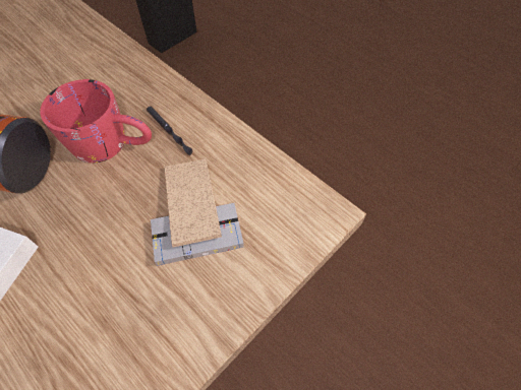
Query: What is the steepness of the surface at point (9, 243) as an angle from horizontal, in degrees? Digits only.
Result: 0
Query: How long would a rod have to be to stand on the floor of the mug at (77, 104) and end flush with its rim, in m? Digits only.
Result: 0.06
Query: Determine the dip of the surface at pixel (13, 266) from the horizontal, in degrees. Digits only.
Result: 90
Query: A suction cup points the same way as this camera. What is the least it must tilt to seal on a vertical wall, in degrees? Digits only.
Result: 58
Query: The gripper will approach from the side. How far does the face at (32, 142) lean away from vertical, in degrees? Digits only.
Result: 0
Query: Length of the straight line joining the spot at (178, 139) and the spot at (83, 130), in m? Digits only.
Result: 0.11
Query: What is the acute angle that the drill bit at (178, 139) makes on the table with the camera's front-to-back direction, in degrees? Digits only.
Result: 40
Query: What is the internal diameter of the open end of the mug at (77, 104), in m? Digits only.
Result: 0.07
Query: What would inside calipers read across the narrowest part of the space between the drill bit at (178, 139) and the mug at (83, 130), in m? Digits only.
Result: 0.03
